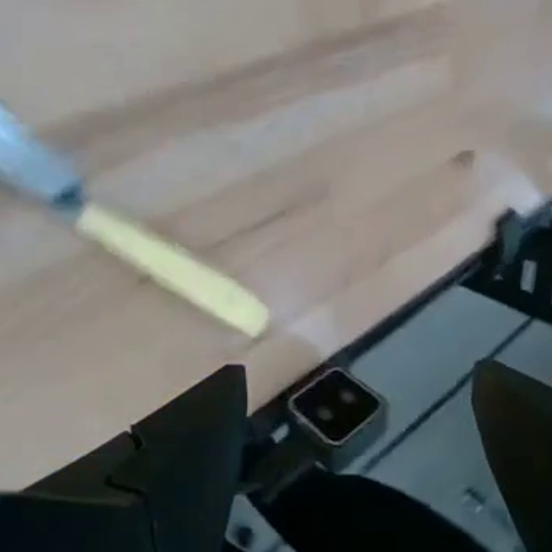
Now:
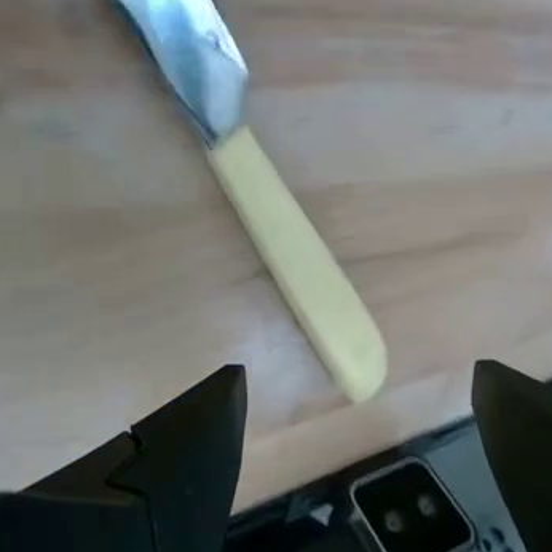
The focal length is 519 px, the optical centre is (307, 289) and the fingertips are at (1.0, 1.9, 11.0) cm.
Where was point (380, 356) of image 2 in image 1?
[258, 303]
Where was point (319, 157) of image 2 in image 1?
[152, 198]
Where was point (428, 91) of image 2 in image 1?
[205, 135]
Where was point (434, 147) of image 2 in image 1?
[228, 163]
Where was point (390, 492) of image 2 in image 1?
[317, 395]
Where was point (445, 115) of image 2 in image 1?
[226, 143]
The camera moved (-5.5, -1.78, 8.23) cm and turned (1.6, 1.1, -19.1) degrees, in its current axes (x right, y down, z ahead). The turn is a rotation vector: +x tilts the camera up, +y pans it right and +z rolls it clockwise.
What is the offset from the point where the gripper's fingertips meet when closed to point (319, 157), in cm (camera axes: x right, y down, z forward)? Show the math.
Same point in image 1: (152, 198)
Lens distortion: small
Without the rotation = (152, 198) rotated by (-1.6, -1.1, 19.1) degrees = (178, 165)
Disparity in x = 178 - 319 = -141 px
Pixels from centre = 178 - 307 = -129 px
Depth = (focal length · move right - pixels from centre · move ahead) / disparity = (519 · (-5.5) - (-129) · 8.23) / (-141) = (-2854.5 - (-1061.67)) / (-141) = -1792.83 / (-141) = 12.7 cm
Right of the camera = (x - centre x) · depth / focal length = (319 - 307) · 12.7 / 519 = 0.3 cm
Down from the camera = (y - centre y) · depth / focal length = (157 - 289) · 12.7 / 519 = -3.2 cm
From the fingertips = (right, down, depth) - fingertips = (0.3, -3.2, 12.7) - (1.0, 1.9, 11.0) = (-0.7, -5.1, 1.7) cm
Between the fingers? no
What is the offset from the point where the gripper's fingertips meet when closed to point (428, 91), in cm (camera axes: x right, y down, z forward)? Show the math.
Same point in image 1: (205, 135)
Lens distortion: small
Without the rotation = (205, 135) rotated by (-1.6, -1.1, 19.1) degrees = (249, 124)
Disparity in x = 249 - 428 = -179 px
Pixels from centre = 249 - 307 = -58 px
Depth = (focal length · move right - pixels from centre · move ahead) / disparity = (519 · (-5.5) - (-58) · 8.23) / (-179) = (-2854.5 - (-477.34)) / (-179) = -2377.16 / (-179) = 13.3 cm
Right of the camera = (x - centre x) · depth / focal length = (428 - 307) · 13.3 / 519 = 3.1 cm
Down from the camera = (y - centre y) · depth / focal length = (91 - 289) · 13.3 / 519 = -5.1 cm
From the fingertips = (right, down, depth) - fingertips = (3.1, -5.1, 13.3) - (1.0, 1.9, 11.0) = (2.1, -7.0, 2.3) cm
Between the fingers? no
